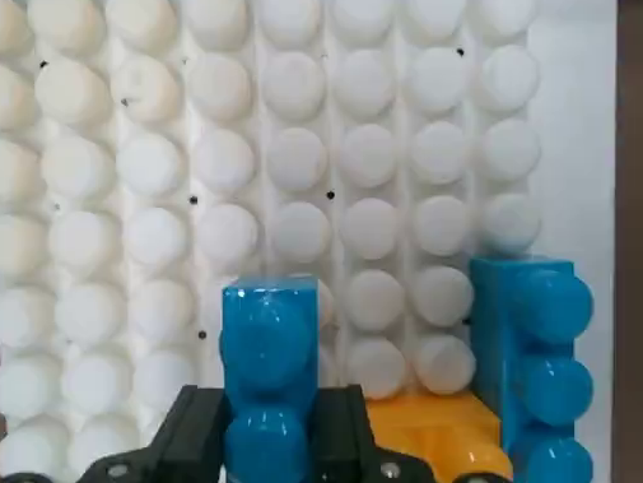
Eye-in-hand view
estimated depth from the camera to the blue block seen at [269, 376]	13 centimetres
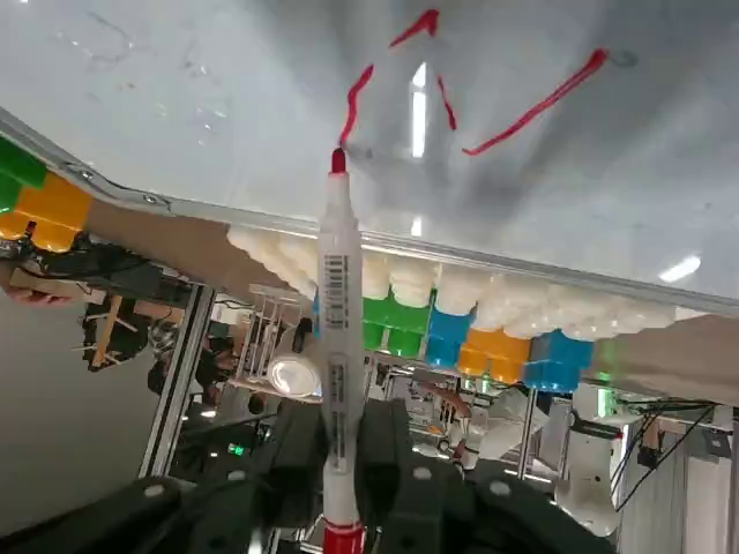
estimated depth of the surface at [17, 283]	132 centimetres
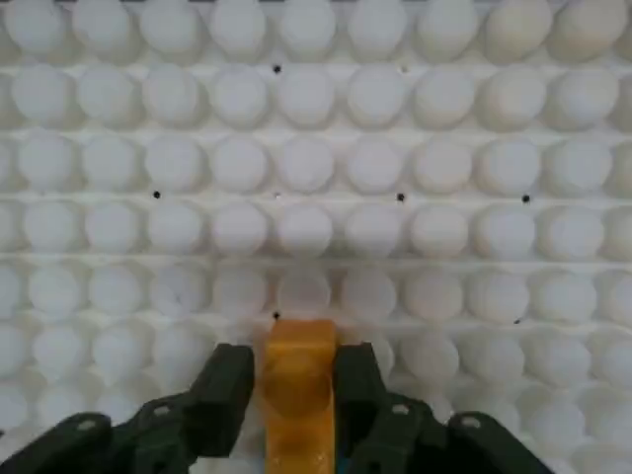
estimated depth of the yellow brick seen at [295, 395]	15 centimetres
